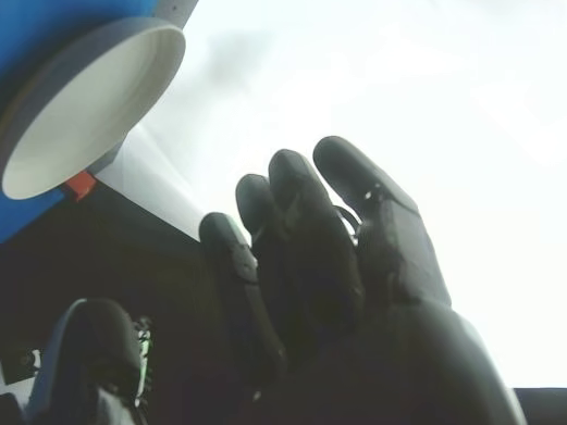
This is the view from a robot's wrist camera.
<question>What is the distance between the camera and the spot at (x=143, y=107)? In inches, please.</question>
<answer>about 15.0 in</answer>
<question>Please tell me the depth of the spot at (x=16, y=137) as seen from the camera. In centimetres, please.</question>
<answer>about 22.2 cm</answer>
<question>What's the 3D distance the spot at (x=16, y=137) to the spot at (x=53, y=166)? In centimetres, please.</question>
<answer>about 13.1 cm</answer>
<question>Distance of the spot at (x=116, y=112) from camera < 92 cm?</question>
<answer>yes</answer>
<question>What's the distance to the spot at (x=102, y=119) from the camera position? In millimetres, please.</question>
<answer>about 370 mm</answer>
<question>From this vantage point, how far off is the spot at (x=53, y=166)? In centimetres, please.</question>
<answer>about 34.2 cm</answer>
